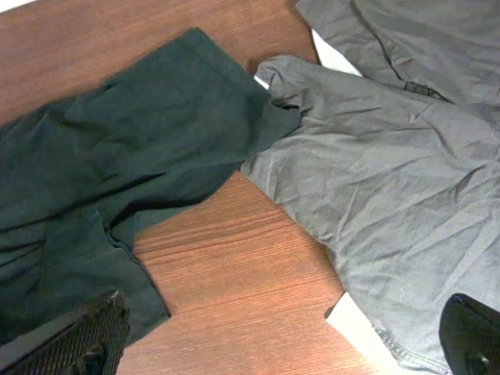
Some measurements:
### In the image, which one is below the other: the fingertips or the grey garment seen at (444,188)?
the fingertips

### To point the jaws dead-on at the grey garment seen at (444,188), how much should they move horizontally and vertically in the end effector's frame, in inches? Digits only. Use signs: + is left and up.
(-7.0, -3.4)

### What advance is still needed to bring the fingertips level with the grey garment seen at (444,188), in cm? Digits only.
27.2

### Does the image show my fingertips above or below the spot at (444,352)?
above

